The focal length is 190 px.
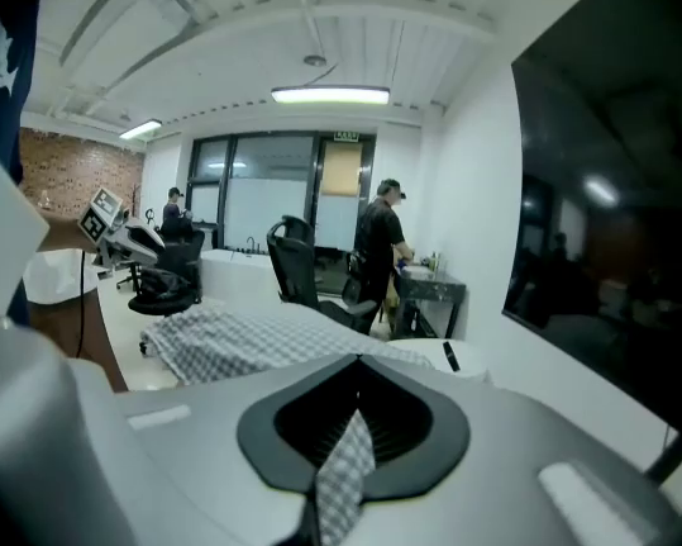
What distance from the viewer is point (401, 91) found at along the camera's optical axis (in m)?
1.711

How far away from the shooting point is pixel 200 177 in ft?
9.839

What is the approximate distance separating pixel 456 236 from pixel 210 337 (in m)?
1.749

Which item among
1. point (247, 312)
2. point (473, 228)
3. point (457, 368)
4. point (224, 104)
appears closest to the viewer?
point (247, 312)

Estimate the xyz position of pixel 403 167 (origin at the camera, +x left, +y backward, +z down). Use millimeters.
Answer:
(-828, -2295, -1437)

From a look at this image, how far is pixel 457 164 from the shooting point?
1466mm

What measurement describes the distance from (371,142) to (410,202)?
1186mm

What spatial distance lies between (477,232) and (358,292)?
1072 millimetres

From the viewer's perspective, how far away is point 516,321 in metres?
0.328

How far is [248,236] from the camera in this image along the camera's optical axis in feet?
10.310

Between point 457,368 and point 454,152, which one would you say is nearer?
point 457,368

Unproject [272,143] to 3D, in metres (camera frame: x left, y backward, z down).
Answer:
(1.203, -2.779, -2.158)

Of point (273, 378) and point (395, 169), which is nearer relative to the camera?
point (273, 378)

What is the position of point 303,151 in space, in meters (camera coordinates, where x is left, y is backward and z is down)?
(0.649, -2.741, -1.947)

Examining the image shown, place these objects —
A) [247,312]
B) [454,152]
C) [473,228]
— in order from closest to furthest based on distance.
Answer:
[247,312] < [473,228] < [454,152]

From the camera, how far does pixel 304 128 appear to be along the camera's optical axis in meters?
2.559

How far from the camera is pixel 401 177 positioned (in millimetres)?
2326

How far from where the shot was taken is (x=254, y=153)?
112.33 inches

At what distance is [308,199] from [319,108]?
136.5 centimetres

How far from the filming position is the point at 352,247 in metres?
3.015

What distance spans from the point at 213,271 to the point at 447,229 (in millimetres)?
2961

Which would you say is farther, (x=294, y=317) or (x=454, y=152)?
(x=454, y=152)

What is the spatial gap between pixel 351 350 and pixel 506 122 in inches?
61.18
